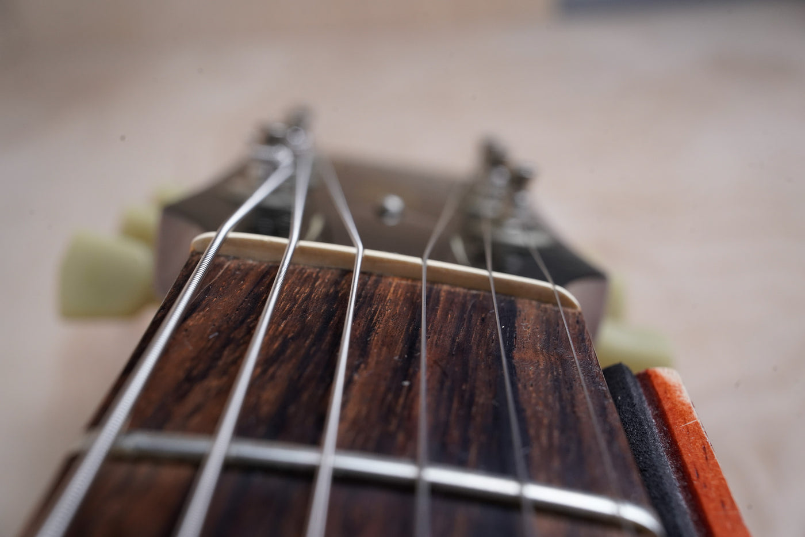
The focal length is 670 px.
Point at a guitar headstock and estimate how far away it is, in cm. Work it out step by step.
Position in the image: (394, 215)
Edge pixels: (169, 205), (604, 277)
Apparent size = √((604 − 169)² + (277 − 205)²) = 441 px
Physical size ≈ 6.5 cm
Distance from the camera = focal length × physical size ÷ apparent size = 670 × 6.5 ÷ 441 = 9.9 cm
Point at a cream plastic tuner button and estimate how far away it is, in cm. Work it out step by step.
Position in the image: (106, 275)
Edge pixels: (60, 286), (153, 265)
Apparent size = √((153 − 60)² + (286 − 265)²) = 95 px
Physical size ≈ 1.7 cm
Distance from the camera = focal length × physical size ÷ apparent size = 670 × 1.7 ÷ 95 = 12.0 cm
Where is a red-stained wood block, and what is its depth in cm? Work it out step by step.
Position in the image: (692, 453)
Edge pixels: (653, 369), (730, 535)
Apparent size = √((730 − 653)² + (535 − 369)²) = 183 px
Physical size ≈ 1.6 cm
Distance from the camera = focal length × physical size ÷ apparent size = 670 × 1.6 ÷ 183 = 5.9 cm
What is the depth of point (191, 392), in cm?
5.7
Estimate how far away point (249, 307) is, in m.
0.07
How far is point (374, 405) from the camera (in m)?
0.06
